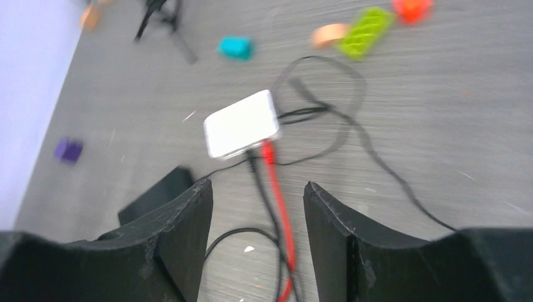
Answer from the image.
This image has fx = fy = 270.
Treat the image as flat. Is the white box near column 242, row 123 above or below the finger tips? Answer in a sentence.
In the image, the white box near column 242, row 123 is above the finger tips.
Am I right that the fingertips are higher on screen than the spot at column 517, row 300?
Yes.
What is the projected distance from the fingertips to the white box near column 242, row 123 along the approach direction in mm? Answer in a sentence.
Along where the gripper points, the separation between its tips and the white box near column 242, row 123 is 198 mm.
